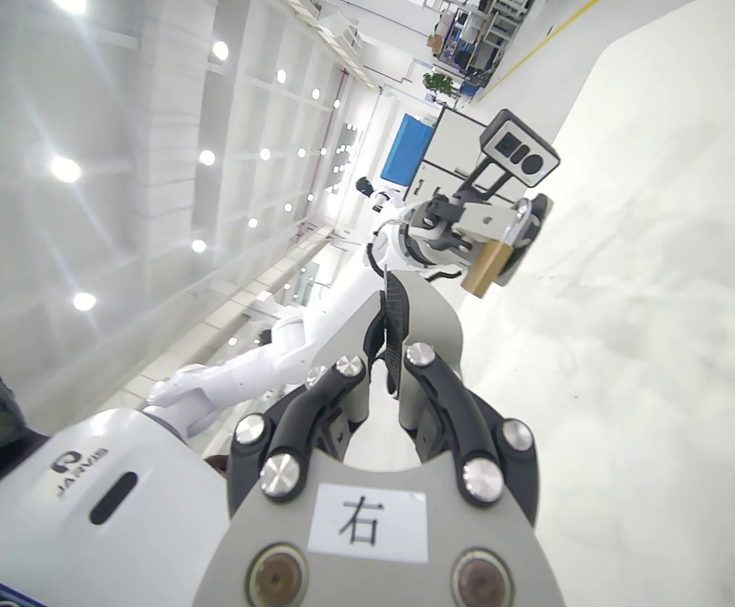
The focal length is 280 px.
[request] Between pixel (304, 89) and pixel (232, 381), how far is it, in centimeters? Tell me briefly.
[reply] In the real scene, pixel (232, 381) and pixel (304, 89) are separated by 583.8 cm, point to point.
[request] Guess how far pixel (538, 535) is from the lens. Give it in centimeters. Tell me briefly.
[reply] In this image, the depth of pixel (538, 535) is roughly 22.2 cm.
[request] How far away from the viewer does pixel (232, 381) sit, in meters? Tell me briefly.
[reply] The distance between the lens and pixel (232, 381) is 0.526 m.
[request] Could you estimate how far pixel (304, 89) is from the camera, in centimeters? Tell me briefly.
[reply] Measured from the camera, pixel (304, 89) is 479.9 cm away.
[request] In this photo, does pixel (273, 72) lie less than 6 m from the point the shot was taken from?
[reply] yes
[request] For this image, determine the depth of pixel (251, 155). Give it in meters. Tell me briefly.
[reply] The range from the camera to pixel (251, 155) is 4.297 m.
